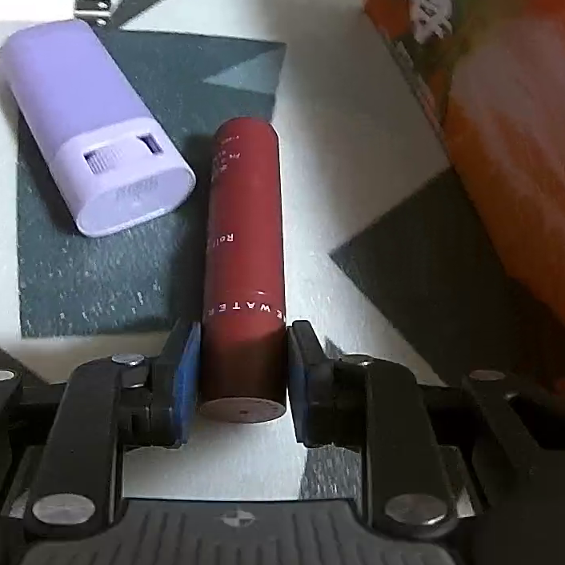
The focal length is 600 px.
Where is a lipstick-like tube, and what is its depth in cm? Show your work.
Location: (242, 258)
Edge pixels: (205, 270), (283, 270)
Span in pixels = 283 - 205 = 78 px
Physical span ~ 2.1 cm
Distance = focal length * physical span / span in pixels = 600 * 2.1 / 78 = 16.2 cm
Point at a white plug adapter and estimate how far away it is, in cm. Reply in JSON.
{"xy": [20, 20], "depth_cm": 22.0}
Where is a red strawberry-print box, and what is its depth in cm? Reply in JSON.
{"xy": [556, 130], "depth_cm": 17.7}
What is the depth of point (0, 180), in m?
0.19
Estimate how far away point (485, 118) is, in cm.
21.7
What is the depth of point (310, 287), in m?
0.19
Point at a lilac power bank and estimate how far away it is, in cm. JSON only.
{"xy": [92, 130], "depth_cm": 18.6}
